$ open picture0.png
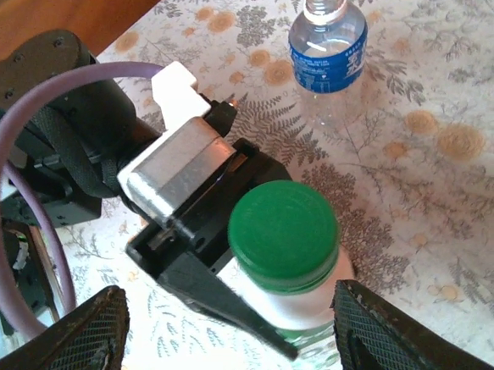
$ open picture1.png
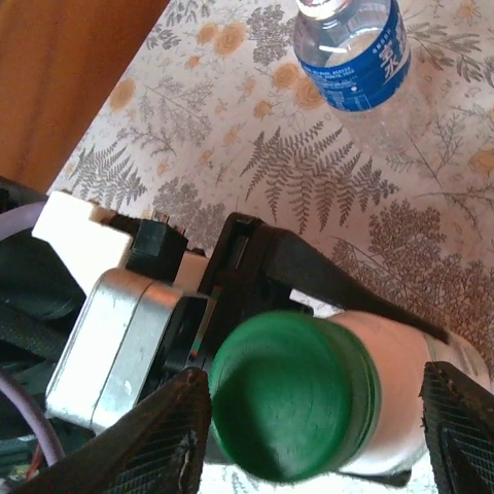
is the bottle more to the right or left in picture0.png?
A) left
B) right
B) right

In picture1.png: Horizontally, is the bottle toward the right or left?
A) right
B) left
A) right

